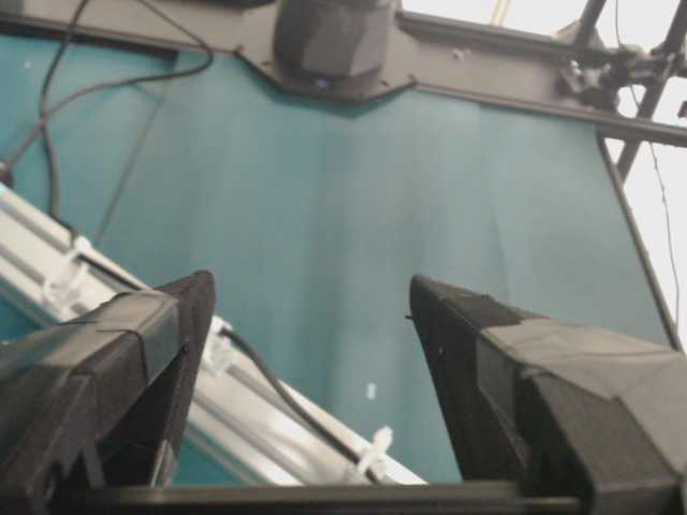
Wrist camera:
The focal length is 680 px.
(1) In terms of depth, which comes first from the camera: pixel (451, 327) or pixel (108, 274)? Reply in plain English.
Solution: Pretty sure it's pixel (451, 327).
(2) Where in the image do you see a rail, and how far from the camera (in cm)?
Solution: (269, 430), 41 cm
(3) Checking: how far is pixel (281, 454) from my camera right now? [cm] Reply in plain English.
Solution: About 40 cm.
